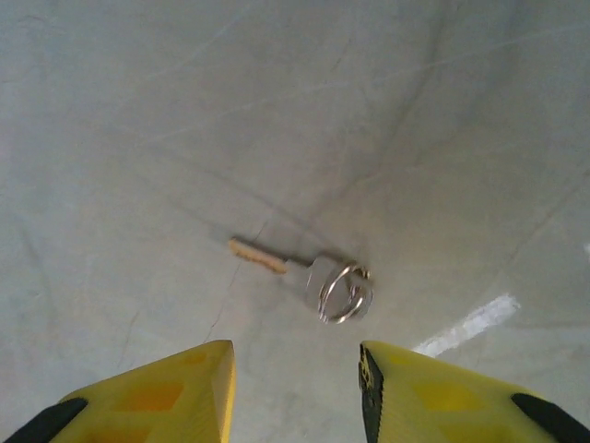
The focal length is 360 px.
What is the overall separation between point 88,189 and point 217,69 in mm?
79

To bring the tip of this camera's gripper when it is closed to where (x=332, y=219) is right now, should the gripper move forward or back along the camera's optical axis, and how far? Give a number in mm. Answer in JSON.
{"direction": "forward", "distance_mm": 18}

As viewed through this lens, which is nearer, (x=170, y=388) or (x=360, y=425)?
(x=170, y=388)

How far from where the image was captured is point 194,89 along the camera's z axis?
0.108 m

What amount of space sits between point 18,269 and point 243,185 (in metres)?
0.155

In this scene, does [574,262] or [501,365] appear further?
[501,365]

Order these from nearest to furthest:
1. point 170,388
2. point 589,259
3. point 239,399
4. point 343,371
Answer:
point 170,388 < point 589,259 < point 343,371 < point 239,399

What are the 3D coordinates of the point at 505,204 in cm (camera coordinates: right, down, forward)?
(5.4, -0.5, 9.1)

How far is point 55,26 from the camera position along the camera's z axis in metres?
0.116

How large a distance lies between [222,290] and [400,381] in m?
0.088

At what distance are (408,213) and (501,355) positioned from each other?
5.5 centimetres

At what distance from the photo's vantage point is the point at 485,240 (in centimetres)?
9.7

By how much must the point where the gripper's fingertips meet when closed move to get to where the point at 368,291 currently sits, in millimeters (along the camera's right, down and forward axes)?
(24, -13, 24)

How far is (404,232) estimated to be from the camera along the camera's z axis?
0.104 m

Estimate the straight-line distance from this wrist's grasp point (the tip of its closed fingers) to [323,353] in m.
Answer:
0.048

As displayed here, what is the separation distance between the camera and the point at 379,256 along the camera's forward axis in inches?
4.34

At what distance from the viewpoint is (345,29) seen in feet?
0.284

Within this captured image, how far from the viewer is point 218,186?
0.395 ft

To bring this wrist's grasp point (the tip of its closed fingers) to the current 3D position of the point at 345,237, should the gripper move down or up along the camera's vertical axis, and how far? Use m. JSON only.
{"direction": "up", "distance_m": 0.030}

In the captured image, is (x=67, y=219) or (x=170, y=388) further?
(x=67, y=219)

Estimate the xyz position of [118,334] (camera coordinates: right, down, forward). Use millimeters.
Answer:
(-88, 57, 185)

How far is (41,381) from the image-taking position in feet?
0.816

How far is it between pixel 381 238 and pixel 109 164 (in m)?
0.101

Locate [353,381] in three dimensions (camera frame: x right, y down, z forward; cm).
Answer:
(2.4, 6.1, 13.9)

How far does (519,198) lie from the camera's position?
0.293 ft

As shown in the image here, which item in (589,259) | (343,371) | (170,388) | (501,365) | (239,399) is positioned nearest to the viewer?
(170,388)

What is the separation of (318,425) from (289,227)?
0.098 metres
